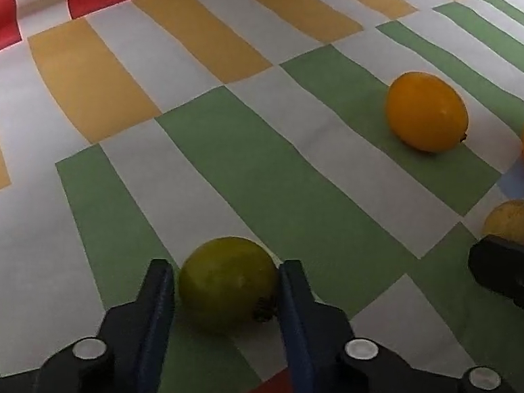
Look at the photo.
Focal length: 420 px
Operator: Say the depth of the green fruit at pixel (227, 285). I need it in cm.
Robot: 11.0 centimeters
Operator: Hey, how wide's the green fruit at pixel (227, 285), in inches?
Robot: 1.1 inches
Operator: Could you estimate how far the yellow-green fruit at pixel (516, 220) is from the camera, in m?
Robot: 0.121 meters
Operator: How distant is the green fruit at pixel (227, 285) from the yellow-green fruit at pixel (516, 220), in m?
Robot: 0.105 meters
